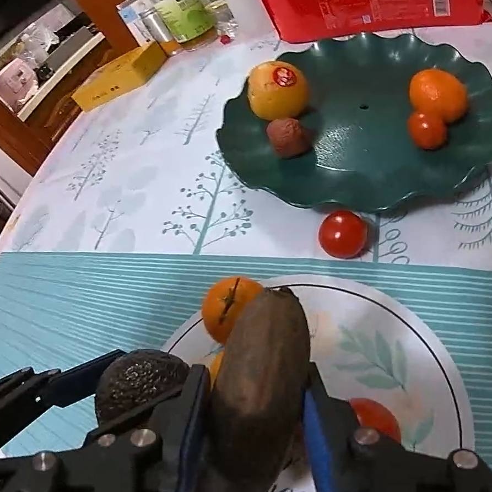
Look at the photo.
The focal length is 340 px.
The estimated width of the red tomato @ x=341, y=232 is 0.028 metres.
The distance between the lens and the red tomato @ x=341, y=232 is 0.181 metres.
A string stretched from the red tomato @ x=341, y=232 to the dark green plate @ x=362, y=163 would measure 0.074 metres.
